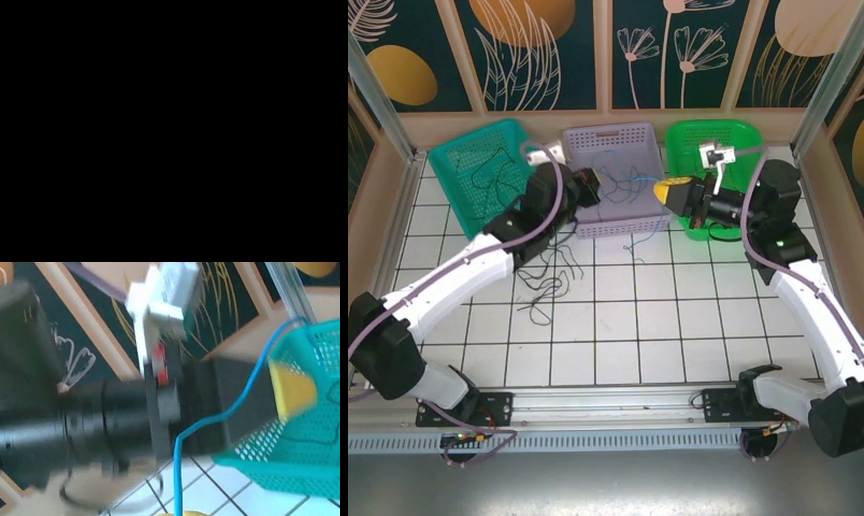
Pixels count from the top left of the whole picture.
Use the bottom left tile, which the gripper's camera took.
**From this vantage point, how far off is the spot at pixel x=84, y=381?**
790 millimetres

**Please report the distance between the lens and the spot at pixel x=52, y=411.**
232 millimetres

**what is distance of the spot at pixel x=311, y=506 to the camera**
530 millimetres

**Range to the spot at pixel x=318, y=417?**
661 millimetres

